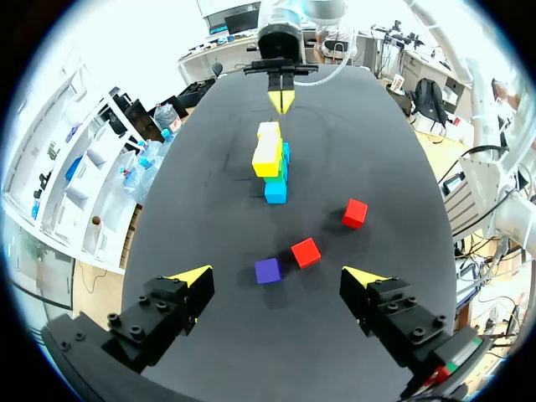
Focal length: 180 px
> Determine the distance from the yellow cube at (270, 129) to the red cube at (356, 208).
176 mm
> Distance, the purple cube at (266, 268) to the blue cube at (276, 188)?
120 mm
> Find which of the purple cube at (266, 268) and the blue cube at (276, 188) lies farther from the camera.
the blue cube
> How wide does the blue cube at (276, 188) measure?
34 mm
